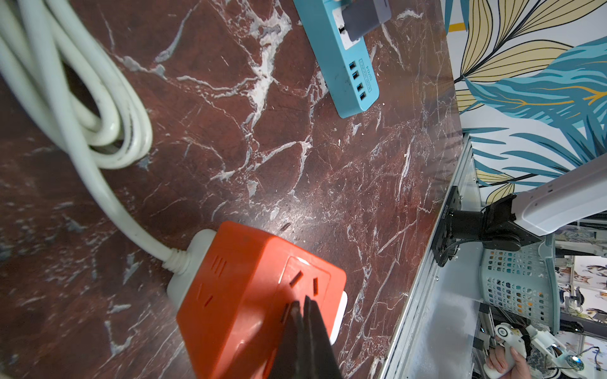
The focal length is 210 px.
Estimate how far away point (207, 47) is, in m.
0.156
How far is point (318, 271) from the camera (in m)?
0.104
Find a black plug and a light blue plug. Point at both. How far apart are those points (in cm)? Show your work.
Black plug: pixel (365, 15), depth ≈ 19.8 cm
Light blue plug: pixel (346, 69), depth ≈ 21.7 cm
Offset in the image plane ≈ 4.0 cm
Depth offset = 21.7 - 19.8 = 1.9 cm
Distance = √(offset in the image plane² + depth offset²) = √(4.0² + 1.9²) = 4.4 cm
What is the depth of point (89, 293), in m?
0.117
